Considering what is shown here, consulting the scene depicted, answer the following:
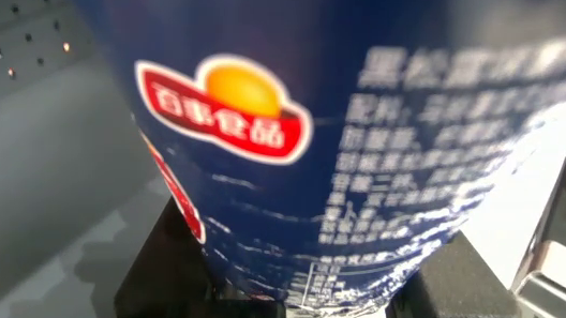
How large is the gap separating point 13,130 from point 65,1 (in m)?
0.12

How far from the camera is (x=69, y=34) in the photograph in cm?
29.6

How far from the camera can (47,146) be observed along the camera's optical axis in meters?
0.26

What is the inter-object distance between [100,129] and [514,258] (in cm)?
44.5

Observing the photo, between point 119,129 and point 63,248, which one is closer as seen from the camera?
point 63,248

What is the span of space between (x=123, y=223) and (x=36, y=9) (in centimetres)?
18.6

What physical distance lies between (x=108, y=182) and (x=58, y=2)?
15.9cm

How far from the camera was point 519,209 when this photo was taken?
440 mm

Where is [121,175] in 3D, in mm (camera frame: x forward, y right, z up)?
(254, -120, -12)

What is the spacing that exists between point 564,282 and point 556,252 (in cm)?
3.2

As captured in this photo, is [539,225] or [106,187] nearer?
[106,187]

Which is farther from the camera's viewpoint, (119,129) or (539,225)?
(539,225)

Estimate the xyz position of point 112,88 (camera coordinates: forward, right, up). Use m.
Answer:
(0.302, -0.152, 0.063)

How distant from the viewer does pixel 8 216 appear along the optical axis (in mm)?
218

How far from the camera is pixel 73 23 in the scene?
29.4 cm

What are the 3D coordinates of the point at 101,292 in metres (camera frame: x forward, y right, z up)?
(0.206, -0.110, -0.081)

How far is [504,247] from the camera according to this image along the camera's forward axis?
1.309ft

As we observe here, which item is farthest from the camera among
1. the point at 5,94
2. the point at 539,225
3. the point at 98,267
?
the point at 539,225

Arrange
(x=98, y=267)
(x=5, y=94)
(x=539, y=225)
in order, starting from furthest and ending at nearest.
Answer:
(x=539, y=225) > (x=5, y=94) > (x=98, y=267)

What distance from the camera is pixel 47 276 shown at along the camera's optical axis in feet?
0.68

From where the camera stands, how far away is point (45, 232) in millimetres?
219

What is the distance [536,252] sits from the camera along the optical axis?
37.5cm

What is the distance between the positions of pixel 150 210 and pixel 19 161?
10.4cm
